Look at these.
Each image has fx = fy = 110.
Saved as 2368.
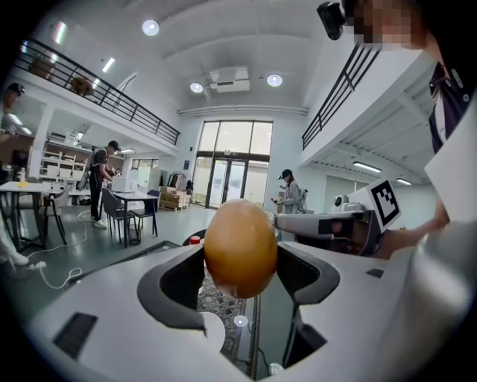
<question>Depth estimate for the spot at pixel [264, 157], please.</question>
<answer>I'd say 4.46 m.</answer>
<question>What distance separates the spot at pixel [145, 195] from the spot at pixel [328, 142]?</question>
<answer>roughly 3.66 m</answer>
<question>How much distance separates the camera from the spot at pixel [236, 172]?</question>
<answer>About 4.70 m from the camera.</answer>
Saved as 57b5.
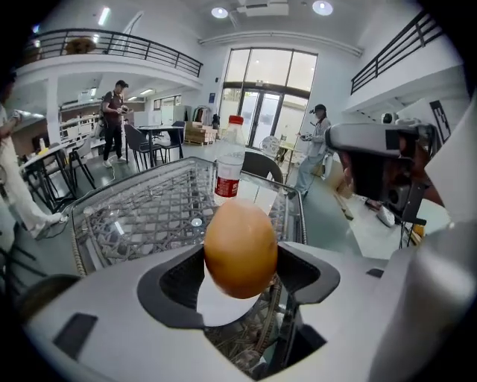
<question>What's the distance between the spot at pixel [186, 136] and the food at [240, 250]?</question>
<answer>Looks like 4.46 m.</answer>
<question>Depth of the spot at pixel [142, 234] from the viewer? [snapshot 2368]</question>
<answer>Estimated at 1.60 m.</answer>
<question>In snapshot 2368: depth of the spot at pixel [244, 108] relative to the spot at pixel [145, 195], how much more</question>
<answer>It's 2.50 m farther away.</answer>
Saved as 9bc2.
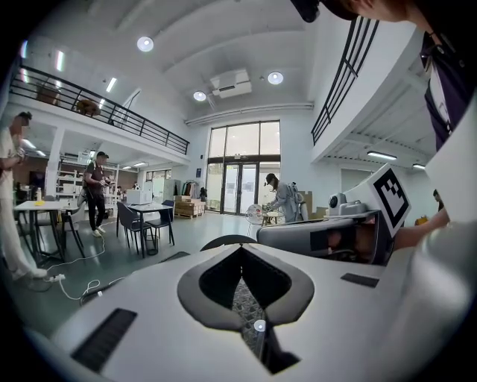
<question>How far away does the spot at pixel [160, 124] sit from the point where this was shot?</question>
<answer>3.75 m.</answer>
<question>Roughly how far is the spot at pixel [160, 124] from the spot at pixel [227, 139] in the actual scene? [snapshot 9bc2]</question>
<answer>~3.01 m</answer>
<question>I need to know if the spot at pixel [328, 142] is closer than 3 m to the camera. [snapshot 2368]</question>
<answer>yes</answer>
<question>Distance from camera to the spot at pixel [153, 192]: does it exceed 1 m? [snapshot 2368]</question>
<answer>yes</answer>
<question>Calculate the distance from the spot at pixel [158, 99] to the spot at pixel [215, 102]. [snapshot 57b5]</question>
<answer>Looks like 3.91 m.</answer>
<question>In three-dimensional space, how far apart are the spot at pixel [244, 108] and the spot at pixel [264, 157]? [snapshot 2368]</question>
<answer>Best guess: 2.22 m.</answer>
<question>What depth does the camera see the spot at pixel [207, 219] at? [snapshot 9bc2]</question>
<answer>It's roughly 3.75 m from the lens.</answer>
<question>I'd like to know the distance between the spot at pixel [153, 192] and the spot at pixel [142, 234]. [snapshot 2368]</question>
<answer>0.80 m</answer>
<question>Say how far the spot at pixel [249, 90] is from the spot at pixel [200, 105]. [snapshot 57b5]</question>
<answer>It's about 2.19 m.</answer>
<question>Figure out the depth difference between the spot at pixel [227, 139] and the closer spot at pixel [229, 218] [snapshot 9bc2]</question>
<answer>By about 0.92 m.</answer>
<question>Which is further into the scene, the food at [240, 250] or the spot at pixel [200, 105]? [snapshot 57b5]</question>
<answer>The spot at pixel [200, 105] is more distant.</answer>
